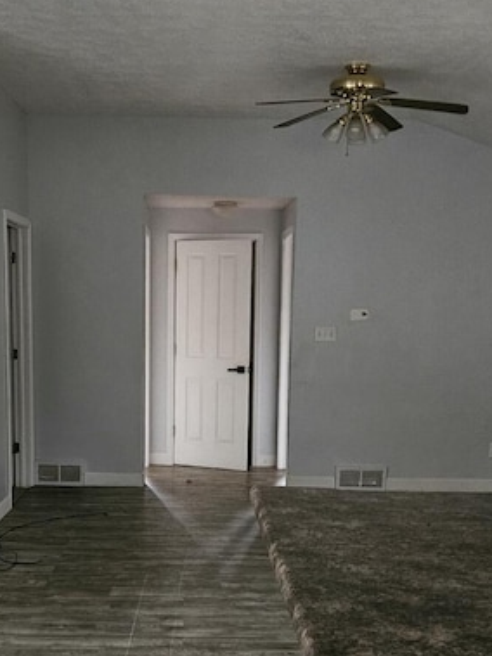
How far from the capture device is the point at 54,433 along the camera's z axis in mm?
7037

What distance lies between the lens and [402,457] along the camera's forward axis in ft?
23.3

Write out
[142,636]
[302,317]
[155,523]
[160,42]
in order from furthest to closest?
[302,317] > [155,523] > [160,42] > [142,636]

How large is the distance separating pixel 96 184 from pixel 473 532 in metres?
5.74

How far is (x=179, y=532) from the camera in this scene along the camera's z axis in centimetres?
576

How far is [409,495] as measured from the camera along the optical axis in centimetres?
198

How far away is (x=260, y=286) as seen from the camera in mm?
8099

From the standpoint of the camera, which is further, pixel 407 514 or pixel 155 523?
pixel 155 523

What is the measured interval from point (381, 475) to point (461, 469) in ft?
1.96

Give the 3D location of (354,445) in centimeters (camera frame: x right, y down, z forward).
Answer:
(83, 92, 710)

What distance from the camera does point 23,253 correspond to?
6.85 metres

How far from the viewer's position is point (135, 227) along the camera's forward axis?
7.03 metres

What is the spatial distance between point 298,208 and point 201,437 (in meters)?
2.26

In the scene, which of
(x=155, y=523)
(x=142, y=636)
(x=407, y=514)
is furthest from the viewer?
(x=155, y=523)

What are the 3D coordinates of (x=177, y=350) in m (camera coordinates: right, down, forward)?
(-0.61, 0.21, 8.13)

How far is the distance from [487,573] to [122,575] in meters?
3.67

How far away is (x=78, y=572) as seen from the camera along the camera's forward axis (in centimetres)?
482

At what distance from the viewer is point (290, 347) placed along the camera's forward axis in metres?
7.07

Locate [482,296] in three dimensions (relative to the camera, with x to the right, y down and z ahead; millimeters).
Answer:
(1741, -207, 7083)

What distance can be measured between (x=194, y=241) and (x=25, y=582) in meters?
4.11

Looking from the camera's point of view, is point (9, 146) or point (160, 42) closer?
point (160, 42)

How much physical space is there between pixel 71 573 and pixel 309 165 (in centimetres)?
362

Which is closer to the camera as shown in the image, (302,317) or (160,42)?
(160,42)
